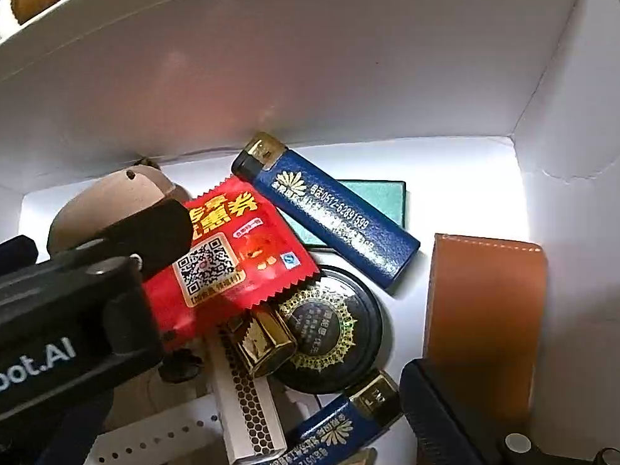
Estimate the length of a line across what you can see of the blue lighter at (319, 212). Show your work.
Real span ≈ 2.1 cm
Endpoints: (308, 228), (341, 185)
Apparent span = √((341 − 308)² + (228 − 185)²) = 54 px
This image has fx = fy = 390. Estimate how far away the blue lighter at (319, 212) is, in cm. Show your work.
Distance from the camera = focal length × real span ÷ apparent span = 390 × 2.1 ÷ 54 = 15.2 cm
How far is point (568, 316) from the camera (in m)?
0.096
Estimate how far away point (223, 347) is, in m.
0.142
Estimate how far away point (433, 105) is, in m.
0.126
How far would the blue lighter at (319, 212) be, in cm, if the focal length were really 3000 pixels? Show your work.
Distance from the camera = focal length × real span ÷ apparent span = 3000 × 2.1 ÷ 54 = 116.7 cm
